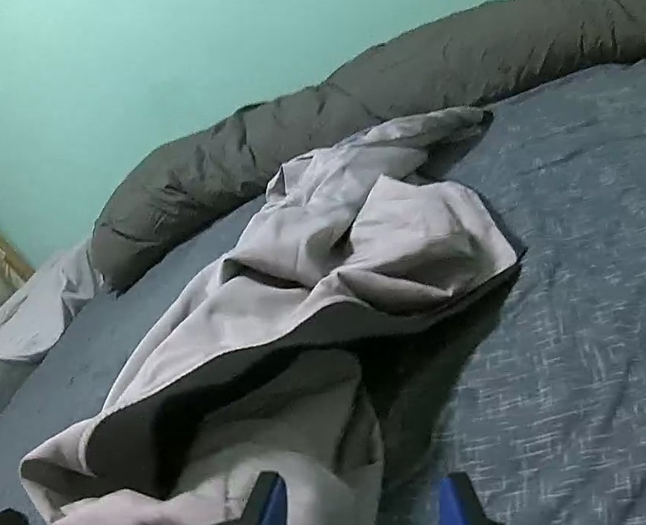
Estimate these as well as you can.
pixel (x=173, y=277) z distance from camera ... 86.0 centimeters
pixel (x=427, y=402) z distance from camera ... 24.8 centimeters
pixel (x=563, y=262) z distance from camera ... 28.2 centimeters
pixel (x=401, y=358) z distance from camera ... 29.1 centimeters
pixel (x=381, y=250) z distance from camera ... 30.4 centimeters
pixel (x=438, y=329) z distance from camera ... 29.8 centimeters
